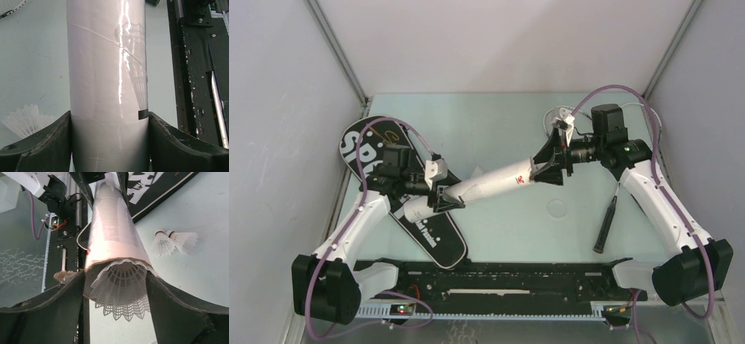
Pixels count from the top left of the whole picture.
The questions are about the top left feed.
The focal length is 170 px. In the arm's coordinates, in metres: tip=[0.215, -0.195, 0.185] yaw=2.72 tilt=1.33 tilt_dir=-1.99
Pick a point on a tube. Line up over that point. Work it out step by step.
Tube: pixel (107, 59)
Going straight down, the gripper lands at: (111, 115)
Offset right in the picture ≈ -0.002 m
Offset up in the picture ≈ 0.018 m
Picture right, in the arm's axes = (cos(yaw), sin(yaw)) = (cos(2.72), sin(2.72)) = (-0.912, 0.409)
Picture up, in the arm's axes = (-sin(yaw), cos(yaw)) = (-0.409, -0.912)
Move = offset right * picture right + offset up * picture up = -0.002 * (-0.912, 0.409) + 0.018 * (-0.409, -0.912) = (-0.006, -0.017) m
Target = tip + move = (0.215, -0.195) + (-0.006, -0.017) = (0.209, -0.212) m
Distance to move = sqrt((-0.006)^2 + (-0.017)^2) = 0.018 m
Lined up to begin with (within 0.02 m)? 0.018 < 0.02, so yes
